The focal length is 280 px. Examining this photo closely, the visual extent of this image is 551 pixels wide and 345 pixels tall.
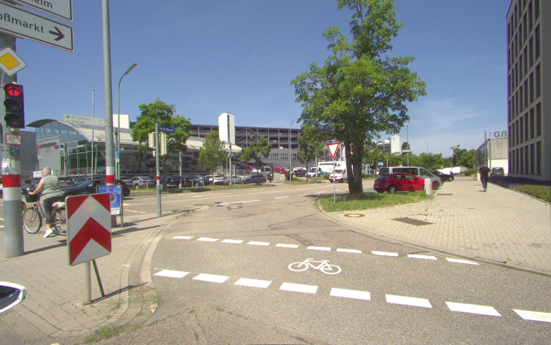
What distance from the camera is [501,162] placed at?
5691cm

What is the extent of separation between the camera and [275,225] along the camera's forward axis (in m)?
8.77

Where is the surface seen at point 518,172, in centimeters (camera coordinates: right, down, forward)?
(3140, -66, 3653)

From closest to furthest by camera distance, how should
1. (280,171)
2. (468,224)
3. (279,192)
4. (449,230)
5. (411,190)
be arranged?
(449,230) → (468,224) → (411,190) → (279,192) → (280,171)

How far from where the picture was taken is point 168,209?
519 inches

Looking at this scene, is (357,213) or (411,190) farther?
(411,190)

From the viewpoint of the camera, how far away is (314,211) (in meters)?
12.2

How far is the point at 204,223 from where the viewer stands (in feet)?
30.0

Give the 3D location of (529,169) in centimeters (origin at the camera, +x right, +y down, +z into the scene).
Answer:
(2718, -83, 3016)

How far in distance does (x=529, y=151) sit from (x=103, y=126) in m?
38.8

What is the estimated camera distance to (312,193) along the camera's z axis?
2301 centimetres

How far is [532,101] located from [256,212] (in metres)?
34.1

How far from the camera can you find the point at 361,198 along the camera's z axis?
48.3 ft

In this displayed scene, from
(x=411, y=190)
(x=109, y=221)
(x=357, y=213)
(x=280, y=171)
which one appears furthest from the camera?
(x=280, y=171)

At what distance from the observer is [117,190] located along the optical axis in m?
8.56

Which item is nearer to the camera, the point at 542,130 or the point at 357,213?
the point at 357,213

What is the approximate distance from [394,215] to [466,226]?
249 cm

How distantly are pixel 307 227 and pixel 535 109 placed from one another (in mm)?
32177

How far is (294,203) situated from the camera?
15.6 meters

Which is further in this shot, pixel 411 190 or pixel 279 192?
pixel 279 192

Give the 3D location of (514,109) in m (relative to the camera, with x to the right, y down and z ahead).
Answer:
(31.26, -8.51, 36.82)

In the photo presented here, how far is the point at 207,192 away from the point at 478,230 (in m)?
21.1

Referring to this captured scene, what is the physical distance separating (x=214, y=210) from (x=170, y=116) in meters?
16.3
